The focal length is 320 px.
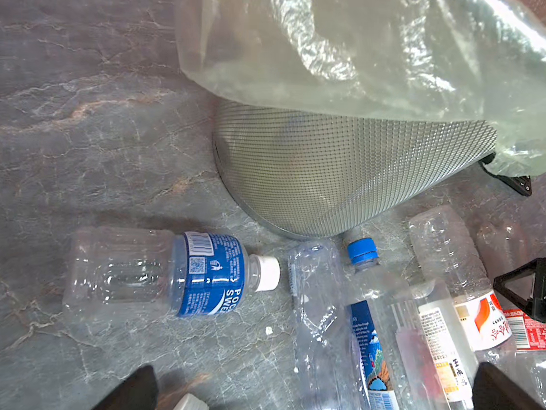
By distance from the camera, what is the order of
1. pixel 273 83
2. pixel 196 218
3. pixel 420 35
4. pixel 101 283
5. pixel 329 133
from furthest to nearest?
pixel 196 218, pixel 101 283, pixel 329 133, pixel 273 83, pixel 420 35

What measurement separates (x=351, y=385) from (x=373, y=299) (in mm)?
77

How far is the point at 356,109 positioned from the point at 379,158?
8.0 cm

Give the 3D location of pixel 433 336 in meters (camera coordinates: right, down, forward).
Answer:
(0.170, 0.129, 0.320)

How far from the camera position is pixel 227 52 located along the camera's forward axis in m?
0.13

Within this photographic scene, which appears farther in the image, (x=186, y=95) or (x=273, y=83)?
(x=186, y=95)

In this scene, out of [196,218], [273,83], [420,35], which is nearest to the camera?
[420,35]

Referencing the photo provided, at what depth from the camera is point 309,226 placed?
328 mm

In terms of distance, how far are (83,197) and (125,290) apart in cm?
9.3

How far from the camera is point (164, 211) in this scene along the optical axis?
327 mm

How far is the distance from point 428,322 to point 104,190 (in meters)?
0.34

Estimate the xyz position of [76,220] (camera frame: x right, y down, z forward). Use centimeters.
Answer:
(-16.5, 1.2, 30.0)

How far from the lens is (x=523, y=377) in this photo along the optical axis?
38.9 centimetres

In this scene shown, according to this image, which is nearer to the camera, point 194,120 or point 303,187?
point 303,187

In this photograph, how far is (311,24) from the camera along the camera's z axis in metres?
0.12

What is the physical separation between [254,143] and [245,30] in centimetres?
15.3

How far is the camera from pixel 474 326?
333mm

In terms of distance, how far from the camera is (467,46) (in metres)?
0.10

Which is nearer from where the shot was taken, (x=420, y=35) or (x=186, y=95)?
(x=420, y=35)

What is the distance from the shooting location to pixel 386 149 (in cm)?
19.4

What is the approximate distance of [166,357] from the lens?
0.28 m

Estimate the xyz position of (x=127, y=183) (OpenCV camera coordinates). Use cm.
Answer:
(-13.5, -1.9, 32.5)

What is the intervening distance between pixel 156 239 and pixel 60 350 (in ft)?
0.33
